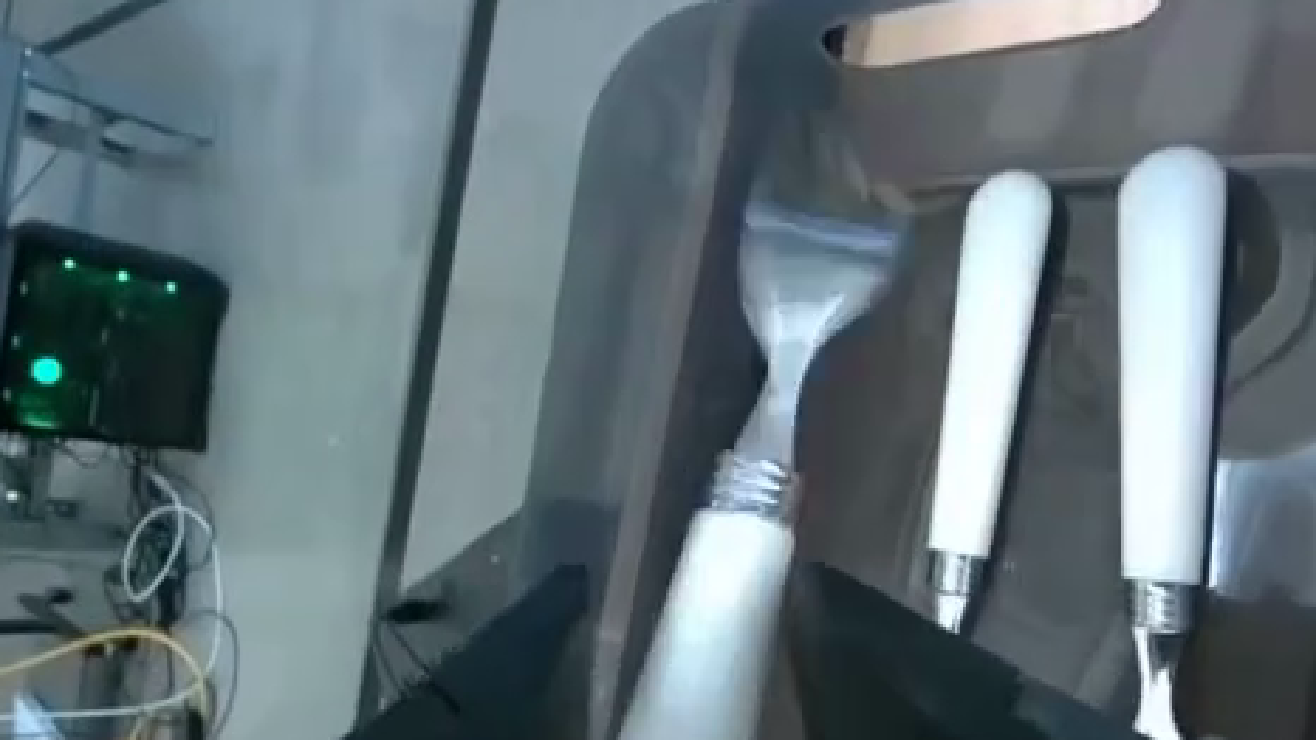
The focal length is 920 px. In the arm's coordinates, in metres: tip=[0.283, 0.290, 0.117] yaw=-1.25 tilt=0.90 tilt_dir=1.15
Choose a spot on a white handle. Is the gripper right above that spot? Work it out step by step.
White handle: at (1173, 193)
Going straight down, the gripper lands at: (1034, 620)
Error right in the picture ~ 0.040 m
Error up in the picture ~ 0.078 m
Picture right, in the arm's axes = (cos(yaw), sin(yaw)) = (cos(-1.25), sin(-1.25)) = (0.315, -0.949)
Picture up, in the arm's axes = (-sin(yaw), cos(yaw)) = (0.949, 0.315)
Move = error right * picture right + error up * picture up = 0.040 * (0.315, -0.949) + 0.078 * (0.949, 0.315) = (0.087, -0.013) m
Goal = tip + move = (0.283, 0.290) + (0.087, -0.013) = (0.370, 0.277) m
Length of the move = sqrt(0.087**2 + (-0.013)**2) = 0.088 m
Lined up (within 0.02 m)? 0.088 >= 0.02, so no
